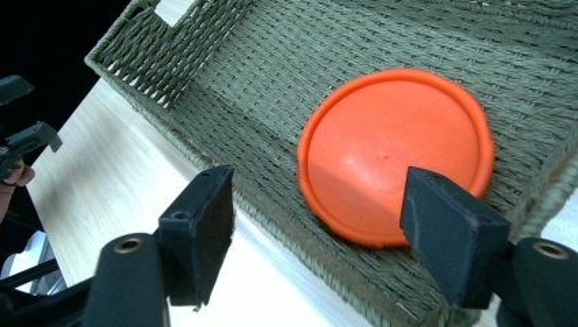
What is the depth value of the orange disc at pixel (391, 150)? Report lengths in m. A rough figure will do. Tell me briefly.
Roughly 0.24 m.

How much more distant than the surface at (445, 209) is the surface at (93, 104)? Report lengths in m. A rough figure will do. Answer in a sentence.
The gap is 0.43 m.

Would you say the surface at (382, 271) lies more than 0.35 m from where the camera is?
no

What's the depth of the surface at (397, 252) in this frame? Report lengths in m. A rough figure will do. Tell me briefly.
Estimated at 0.23 m.

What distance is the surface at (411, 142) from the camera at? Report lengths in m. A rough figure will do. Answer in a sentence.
The depth is 0.23 m.

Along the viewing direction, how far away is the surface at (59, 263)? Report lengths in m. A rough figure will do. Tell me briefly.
Roughly 0.40 m.

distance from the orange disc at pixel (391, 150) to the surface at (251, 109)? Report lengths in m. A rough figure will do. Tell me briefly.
Best guess: 0.17 m.

